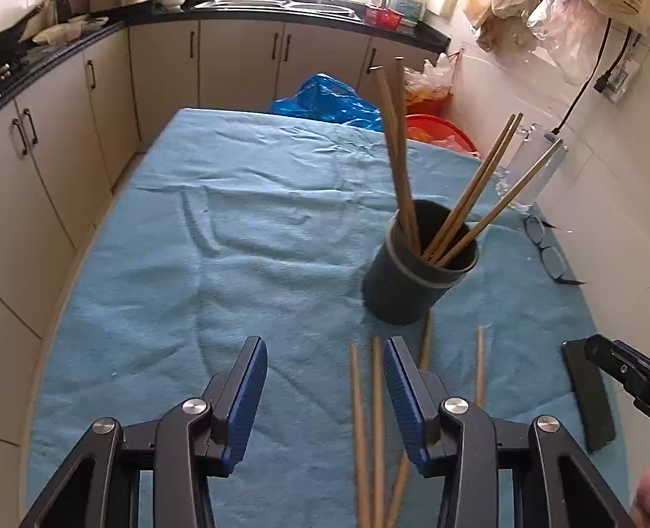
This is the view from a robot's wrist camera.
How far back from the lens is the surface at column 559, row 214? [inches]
23.2 in.
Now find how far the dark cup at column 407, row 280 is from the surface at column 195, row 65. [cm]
141.1 cm.
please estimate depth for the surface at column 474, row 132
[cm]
95.2 cm.
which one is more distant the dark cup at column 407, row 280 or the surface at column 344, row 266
The surface at column 344, row 266.
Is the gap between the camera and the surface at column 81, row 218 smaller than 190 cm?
Yep.
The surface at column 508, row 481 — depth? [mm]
217 mm.
